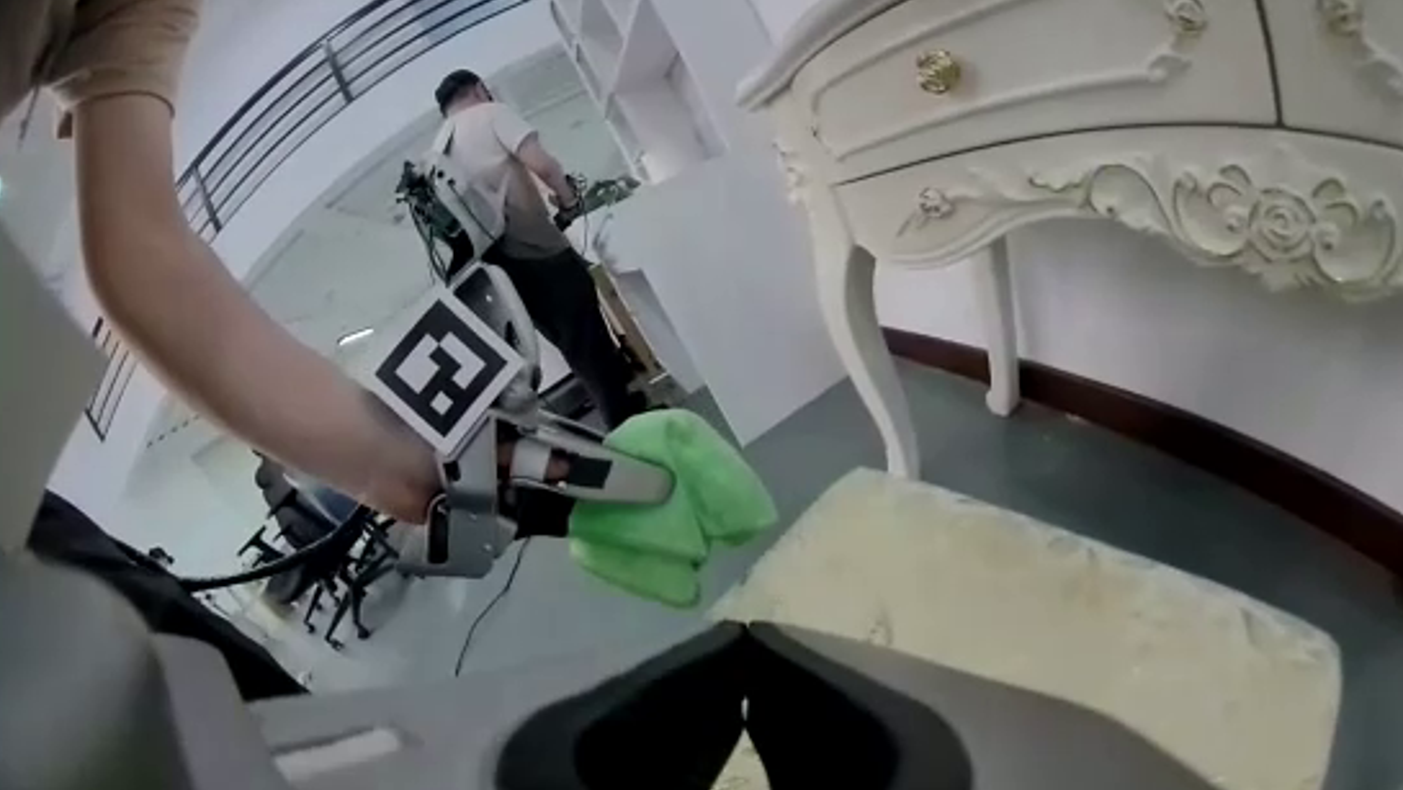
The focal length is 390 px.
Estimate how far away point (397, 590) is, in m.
1.476
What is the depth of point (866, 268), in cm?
48.4
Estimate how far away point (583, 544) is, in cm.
25.9
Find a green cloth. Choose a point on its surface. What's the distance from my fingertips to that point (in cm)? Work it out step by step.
Where the fingertips would meet: pixel (722, 611), depth ≈ 10.7 cm
Green cloth: pixel (644, 549), depth ≈ 26.3 cm
Ahead = object depth - fingertip depth = 26.3 - 10.7 = 15.6 cm
Right of the fingertips ≈ -6.5 cm
Down from the fingertips ≈ 3.2 cm
Total distance = sqrt(ahead^2 + right^2 + down^2) = sqrt(15.6^2 + (-6.5)^2 + 3.2^2) = 17.2 cm
